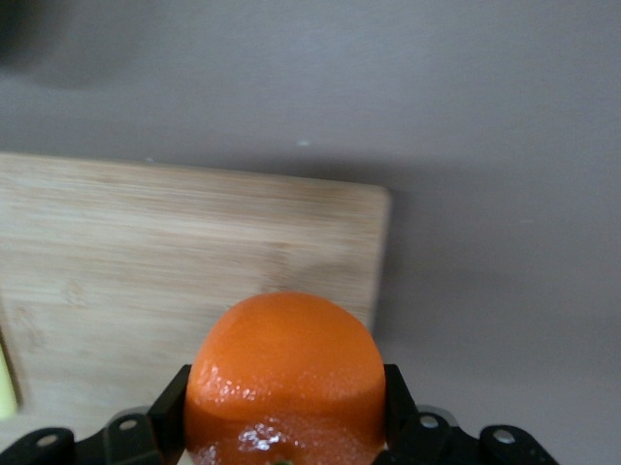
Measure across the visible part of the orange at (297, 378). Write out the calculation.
Physical size ≈ 6.5 cm
Edges: (189, 378), (383, 378)
Size in pixels = 383 - 189 = 194 px
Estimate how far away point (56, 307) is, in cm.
22.9
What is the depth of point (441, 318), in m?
0.234
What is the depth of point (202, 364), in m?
0.123
